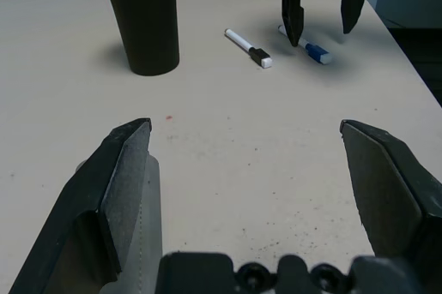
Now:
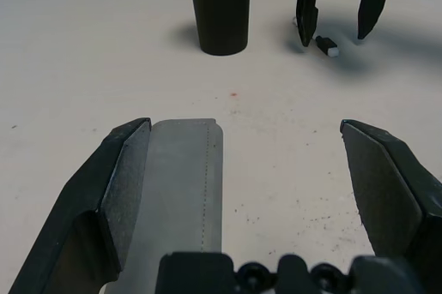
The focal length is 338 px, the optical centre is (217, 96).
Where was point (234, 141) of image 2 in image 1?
[173, 171]
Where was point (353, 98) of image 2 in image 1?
[290, 108]
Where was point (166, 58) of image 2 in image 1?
[93, 84]
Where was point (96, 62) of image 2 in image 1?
[13, 94]
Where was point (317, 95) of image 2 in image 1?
[255, 109]
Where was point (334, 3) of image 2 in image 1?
[263, 11]
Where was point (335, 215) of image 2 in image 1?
[284, 240]
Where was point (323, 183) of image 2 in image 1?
[269, 205]
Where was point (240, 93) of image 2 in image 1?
[176, 114]
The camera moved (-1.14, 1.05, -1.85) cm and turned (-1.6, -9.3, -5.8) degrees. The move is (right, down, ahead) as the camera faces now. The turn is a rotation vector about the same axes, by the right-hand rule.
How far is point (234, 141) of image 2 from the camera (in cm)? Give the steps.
Match in image 1: (173, 171)
Lens distortion: small
Corrected for the turn = (173, 171) rotated by (1.6, 9.3, 5.8) degrees = (221, 158)
Shift in y = 158 - 141 = 17 px
Pixels from centre = 158 - 96 = 62 px
Depth = (focal length * move down - pixels from centre * move ahead) / shift = (338 * 1.05 - 62 * (-1.85)) / 17 = (354.9 - (-114.7)) / 17 = 469.6 / 17 = 27.6 cm
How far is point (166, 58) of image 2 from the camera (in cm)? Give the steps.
Match in image 1: (93, 84)
Lens distortion: small
Corrected for the turn = (93, 84) rotated by (1.6, 9.3, 5.8) degrees = (154, 66)
Shift in x = 154 - 166 = -12 px
Pixels from centre = 154 - 217 = -63 px
Depth = (focal length * move right - pixels from centre * move ahead) / shift = (338 * (-1.14) - (-63) * (-1.85)) / (-12) = (-385.32 - 116.55) / (-12) = -501.87 / (-12) = 41.8 cm
